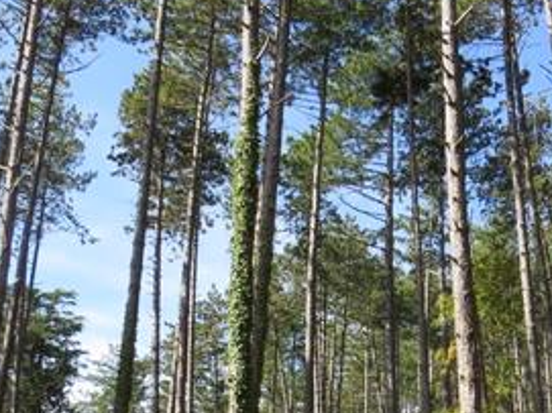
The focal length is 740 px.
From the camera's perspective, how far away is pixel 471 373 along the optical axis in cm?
819

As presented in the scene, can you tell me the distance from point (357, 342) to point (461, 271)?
26.3 metres

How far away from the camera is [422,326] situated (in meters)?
17.8

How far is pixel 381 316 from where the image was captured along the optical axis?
90.8 feet

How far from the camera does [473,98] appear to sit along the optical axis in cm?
1822

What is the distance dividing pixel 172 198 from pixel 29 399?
1390 cm

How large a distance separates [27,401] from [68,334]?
10.8 ft

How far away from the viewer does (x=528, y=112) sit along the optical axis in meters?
21.7

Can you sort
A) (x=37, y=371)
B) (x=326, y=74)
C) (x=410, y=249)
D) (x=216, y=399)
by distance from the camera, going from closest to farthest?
(x=326, y=74) < (x=410, y=249) < (x=37, y=371) < (x=216, y=399)

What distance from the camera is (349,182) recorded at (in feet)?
70.7

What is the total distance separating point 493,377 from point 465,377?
632 inches

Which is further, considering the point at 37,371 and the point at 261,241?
the point at 37,371

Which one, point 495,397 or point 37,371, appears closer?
point 495,397

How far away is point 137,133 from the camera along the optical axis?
840 inches

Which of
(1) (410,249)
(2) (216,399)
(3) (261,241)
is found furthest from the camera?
(2) (216,399)

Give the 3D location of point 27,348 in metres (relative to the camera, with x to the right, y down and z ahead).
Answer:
(-10.18, 5.95, 30.76)

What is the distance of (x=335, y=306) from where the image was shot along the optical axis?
99.0 feet

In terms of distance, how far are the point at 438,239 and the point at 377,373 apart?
1387cm

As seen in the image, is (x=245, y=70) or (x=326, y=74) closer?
(x=245, y=70)

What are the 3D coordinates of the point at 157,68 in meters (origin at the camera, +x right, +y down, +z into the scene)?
(-2.37, -2.76, 15.76)

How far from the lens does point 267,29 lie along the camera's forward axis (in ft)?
52.6

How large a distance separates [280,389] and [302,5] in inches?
940

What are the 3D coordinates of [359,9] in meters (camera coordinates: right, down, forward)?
(2.01, -4.57, 17.95)
